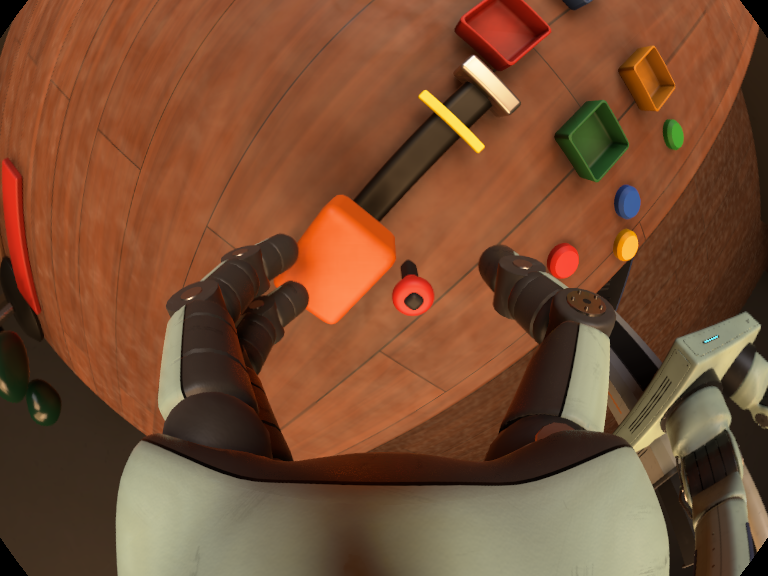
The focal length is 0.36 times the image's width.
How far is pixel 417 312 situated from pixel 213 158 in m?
0.259

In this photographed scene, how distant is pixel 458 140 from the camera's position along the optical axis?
222 millimetres

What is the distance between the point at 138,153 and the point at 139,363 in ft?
1.394

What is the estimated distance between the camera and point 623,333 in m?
0.732

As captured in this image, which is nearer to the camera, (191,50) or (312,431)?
(191,50)

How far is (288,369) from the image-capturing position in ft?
1.209

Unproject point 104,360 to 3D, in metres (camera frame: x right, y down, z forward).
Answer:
(-0.696, 0.181, 0.416)

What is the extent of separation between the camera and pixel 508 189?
0.242 m

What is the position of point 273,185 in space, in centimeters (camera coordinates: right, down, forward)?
(-10.9, -10.1, 24.5)

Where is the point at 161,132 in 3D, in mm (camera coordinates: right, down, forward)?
(-253, -177, 206)

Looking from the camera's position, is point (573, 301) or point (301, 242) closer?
point (573, 301)

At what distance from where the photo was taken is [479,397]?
1597 millimetres

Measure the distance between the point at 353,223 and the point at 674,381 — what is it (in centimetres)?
62.2

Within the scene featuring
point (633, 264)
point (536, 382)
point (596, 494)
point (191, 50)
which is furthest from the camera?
point (633, 264)

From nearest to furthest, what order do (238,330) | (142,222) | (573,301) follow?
(573,301)
(238,330)
(142,222)

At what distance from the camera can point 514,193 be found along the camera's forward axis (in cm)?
24.4

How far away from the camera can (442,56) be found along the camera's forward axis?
18.2cm

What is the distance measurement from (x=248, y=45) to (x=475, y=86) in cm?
21.9

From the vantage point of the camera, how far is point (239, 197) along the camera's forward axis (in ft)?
0.820

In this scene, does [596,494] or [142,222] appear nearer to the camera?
[596,494]

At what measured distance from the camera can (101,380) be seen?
1.543ft

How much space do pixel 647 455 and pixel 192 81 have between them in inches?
44.00

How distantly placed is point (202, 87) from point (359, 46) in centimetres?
16.6
